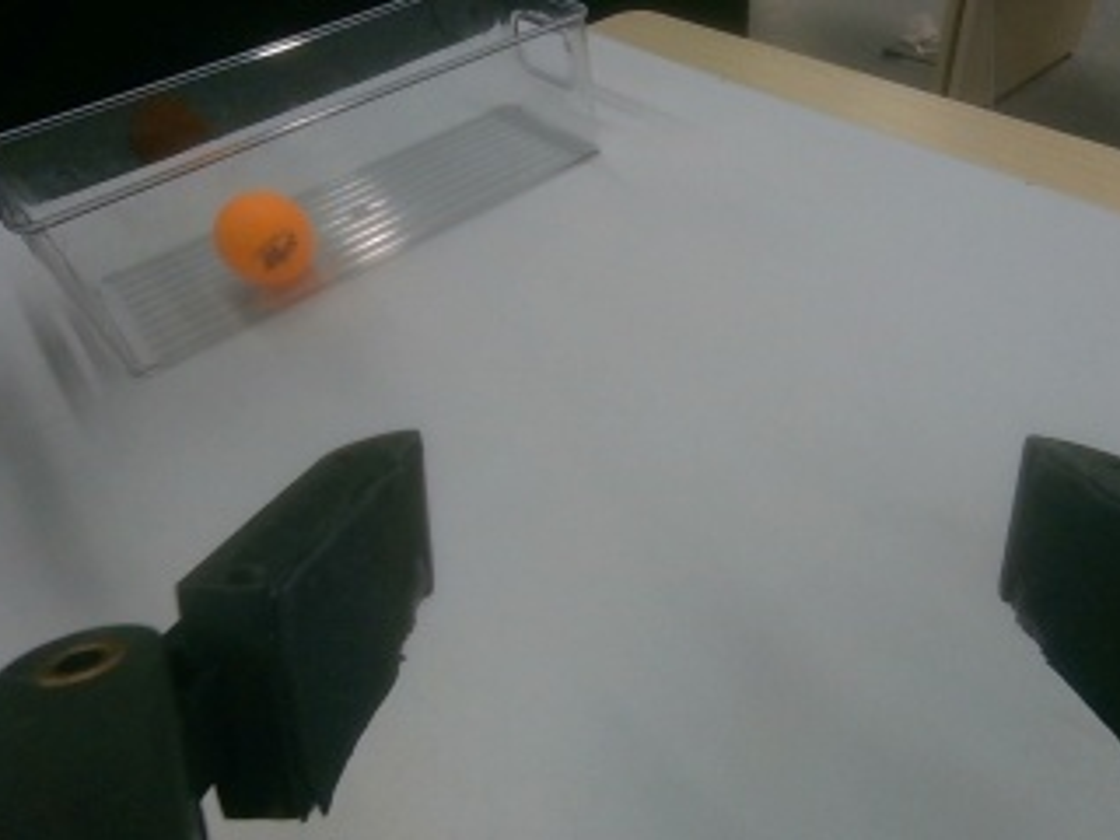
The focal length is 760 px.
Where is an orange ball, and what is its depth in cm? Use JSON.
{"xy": [264, 225], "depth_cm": 31.7}
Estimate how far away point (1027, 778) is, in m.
0.186
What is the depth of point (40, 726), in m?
0.052
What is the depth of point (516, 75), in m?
0.356
